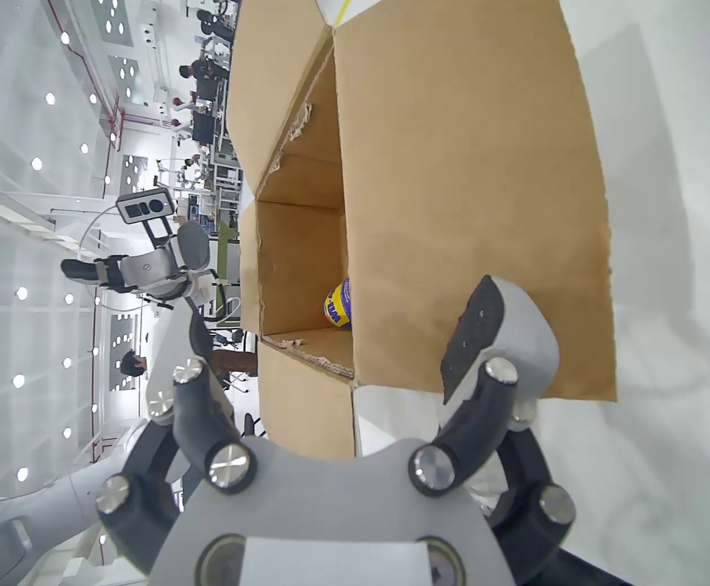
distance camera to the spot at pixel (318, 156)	31 cm.
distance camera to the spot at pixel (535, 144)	11 cm.
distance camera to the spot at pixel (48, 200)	397 cm.
